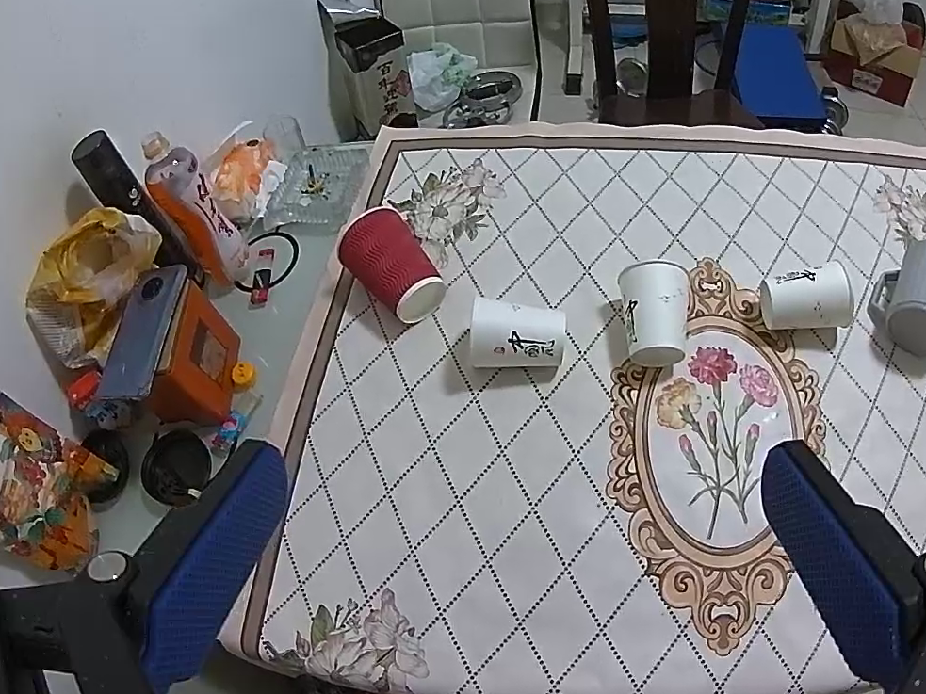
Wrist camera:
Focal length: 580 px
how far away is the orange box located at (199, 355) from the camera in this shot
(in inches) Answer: 21.1 in
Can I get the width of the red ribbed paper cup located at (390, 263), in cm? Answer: 7.7 cm
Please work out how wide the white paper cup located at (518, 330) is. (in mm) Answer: 61 mm
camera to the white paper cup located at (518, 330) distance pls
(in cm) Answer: 53.5 cm
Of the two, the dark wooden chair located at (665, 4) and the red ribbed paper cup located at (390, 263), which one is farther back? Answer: the dark wooden chair
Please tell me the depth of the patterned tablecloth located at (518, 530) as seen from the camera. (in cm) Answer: 47.5 cm
